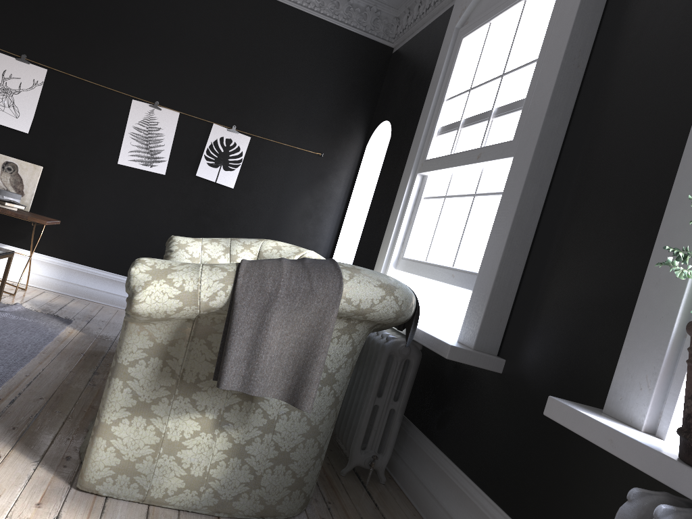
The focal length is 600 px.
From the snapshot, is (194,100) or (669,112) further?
(194,100)

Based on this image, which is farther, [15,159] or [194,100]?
[194,100]

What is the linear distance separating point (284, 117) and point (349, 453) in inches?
160

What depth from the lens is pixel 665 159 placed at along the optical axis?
2.20m

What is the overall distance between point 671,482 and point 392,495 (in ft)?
6.51

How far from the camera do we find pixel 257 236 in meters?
6.42

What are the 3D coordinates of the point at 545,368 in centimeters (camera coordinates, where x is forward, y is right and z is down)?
(252, 84, 41)

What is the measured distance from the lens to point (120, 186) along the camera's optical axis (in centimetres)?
604

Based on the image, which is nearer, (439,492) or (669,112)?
(669,112)

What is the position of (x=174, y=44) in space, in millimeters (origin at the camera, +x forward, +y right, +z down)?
(6038, -1726, -2290)

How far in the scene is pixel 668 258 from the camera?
1685mm

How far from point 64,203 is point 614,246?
5281mm

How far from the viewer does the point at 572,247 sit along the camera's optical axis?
2.58 meters

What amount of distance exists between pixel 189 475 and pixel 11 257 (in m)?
2.41

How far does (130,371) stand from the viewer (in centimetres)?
228

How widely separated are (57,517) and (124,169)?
14.9 ft

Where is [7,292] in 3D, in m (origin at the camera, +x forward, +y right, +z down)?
(5.22, -2.95, 0.19)

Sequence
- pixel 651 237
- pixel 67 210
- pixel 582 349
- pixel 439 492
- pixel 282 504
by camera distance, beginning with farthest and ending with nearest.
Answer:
pixel 67 210 → pixel 439 492 → pixel 282 504 → pixel 582 349 → pixel 651 237

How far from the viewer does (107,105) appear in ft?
19.5

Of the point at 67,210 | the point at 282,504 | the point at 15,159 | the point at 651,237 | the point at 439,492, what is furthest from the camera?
the point at 67,210

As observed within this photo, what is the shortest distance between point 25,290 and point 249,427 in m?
4.13

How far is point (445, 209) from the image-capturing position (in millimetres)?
3926

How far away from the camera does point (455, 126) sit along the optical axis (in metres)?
4.01
